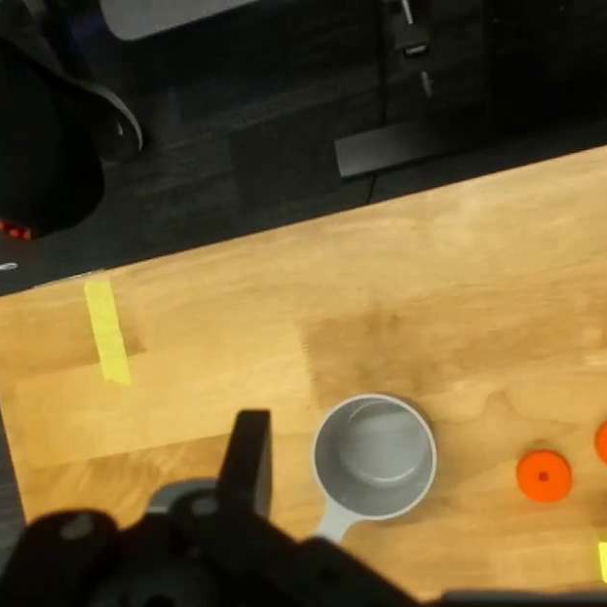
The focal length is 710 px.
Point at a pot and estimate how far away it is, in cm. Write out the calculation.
Position in the image: (376, 456)
Edges: (368, 393), (379, 521)
Size in the image = √((379 - 368)² + (521 - 393)²) = 128 px
Actual size ≈ 9.5 cm
Distance = focal length × actual size / size in the image = 710 × 9.5 / 128 = 52.7 cm
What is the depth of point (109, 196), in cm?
138.6
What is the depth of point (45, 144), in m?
0.723
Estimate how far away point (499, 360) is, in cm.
52.0
